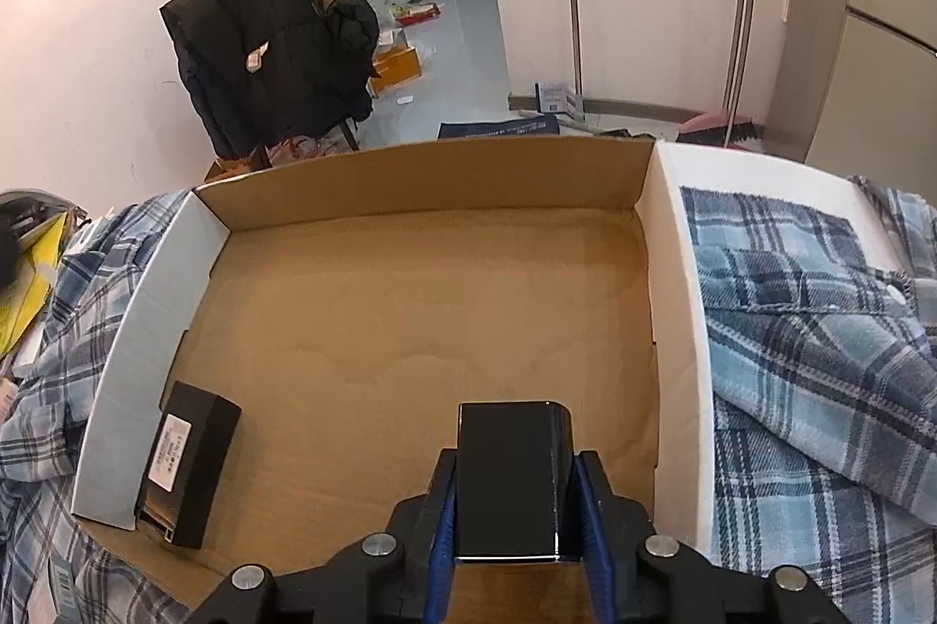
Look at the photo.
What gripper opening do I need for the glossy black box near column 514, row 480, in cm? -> 3.0 cm
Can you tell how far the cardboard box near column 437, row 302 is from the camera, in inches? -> 6.9 in
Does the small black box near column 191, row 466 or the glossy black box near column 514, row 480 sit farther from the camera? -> the small black box
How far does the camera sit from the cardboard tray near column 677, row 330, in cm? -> 12.7 cm
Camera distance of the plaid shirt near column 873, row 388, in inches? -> 4.6 in
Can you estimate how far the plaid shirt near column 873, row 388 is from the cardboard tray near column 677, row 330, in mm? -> 82 mm
